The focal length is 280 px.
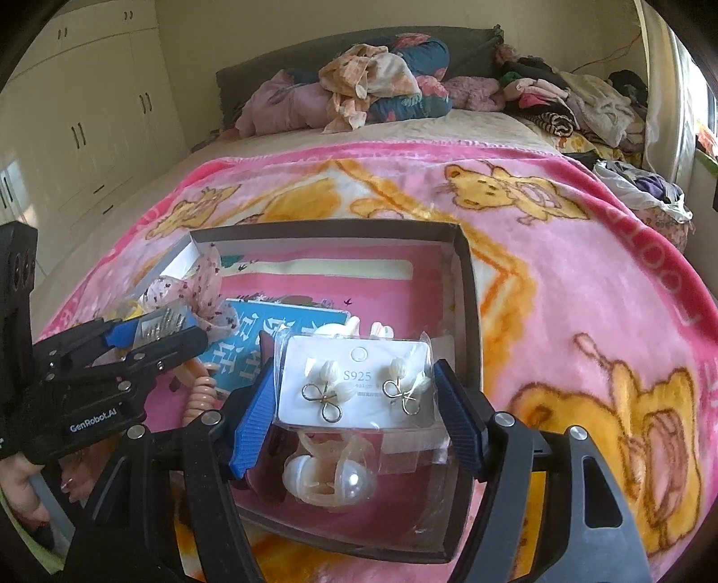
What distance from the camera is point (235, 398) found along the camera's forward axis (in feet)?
0.277

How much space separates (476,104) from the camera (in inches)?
41.64

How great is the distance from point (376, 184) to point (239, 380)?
329mm

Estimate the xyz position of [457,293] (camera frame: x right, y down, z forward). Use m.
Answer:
(0.072, -0.001, 0.187)

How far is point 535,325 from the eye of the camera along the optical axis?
166mm

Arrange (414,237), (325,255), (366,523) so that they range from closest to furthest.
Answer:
(366,523), (414,237), (325,255)

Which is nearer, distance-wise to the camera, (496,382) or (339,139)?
(496,382)

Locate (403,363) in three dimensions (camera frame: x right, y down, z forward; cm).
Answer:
(1.9, 2.8, 10.9)

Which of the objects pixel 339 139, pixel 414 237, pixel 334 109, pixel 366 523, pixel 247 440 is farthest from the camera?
pixel 334 109

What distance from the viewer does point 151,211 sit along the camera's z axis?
49.9 centimetres

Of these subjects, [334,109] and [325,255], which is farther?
[334,109]

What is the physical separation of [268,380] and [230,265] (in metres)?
0.213

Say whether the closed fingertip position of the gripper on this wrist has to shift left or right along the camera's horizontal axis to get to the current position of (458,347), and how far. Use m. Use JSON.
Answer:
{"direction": "right", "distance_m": 0.058}

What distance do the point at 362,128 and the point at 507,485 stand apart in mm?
1004

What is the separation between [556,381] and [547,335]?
0.123ft

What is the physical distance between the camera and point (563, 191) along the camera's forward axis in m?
0.314

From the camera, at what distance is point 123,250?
1.299 ft

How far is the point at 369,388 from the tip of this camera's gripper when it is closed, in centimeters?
2.3

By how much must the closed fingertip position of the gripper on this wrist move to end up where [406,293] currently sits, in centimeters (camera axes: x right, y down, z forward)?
(3.8, -3.8, 8.3)

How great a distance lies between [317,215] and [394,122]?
81.0 cm

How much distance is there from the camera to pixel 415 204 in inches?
13.28

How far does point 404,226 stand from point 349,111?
884mm

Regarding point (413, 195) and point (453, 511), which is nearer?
point (453, 511)

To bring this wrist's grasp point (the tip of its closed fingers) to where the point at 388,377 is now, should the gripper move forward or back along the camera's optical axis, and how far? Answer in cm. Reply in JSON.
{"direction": "back", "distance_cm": 2.1}

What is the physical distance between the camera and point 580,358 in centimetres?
13.8

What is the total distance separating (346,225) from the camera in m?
0.240

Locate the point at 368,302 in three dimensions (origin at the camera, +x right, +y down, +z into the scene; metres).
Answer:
(0.009, 0.006, 0.209)
